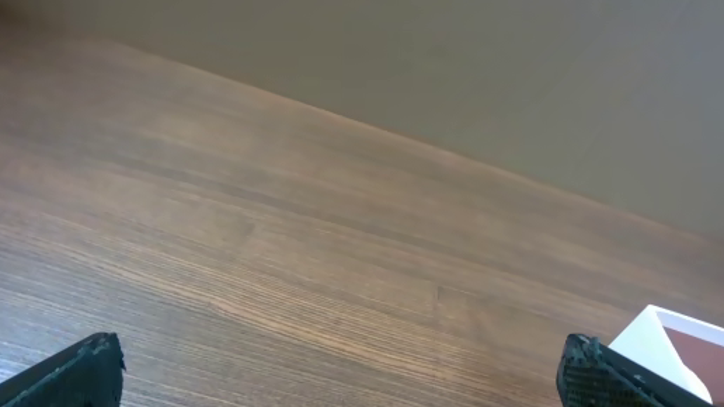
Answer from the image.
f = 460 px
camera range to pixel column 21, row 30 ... 54.9 centimeters
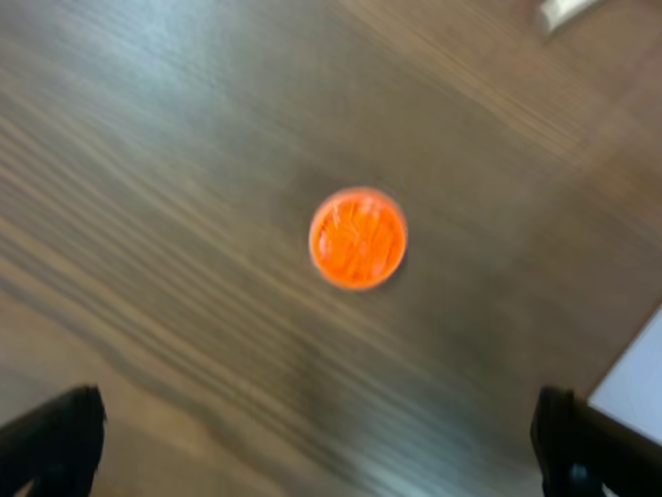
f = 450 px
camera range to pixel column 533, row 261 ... 27.2 centimeters
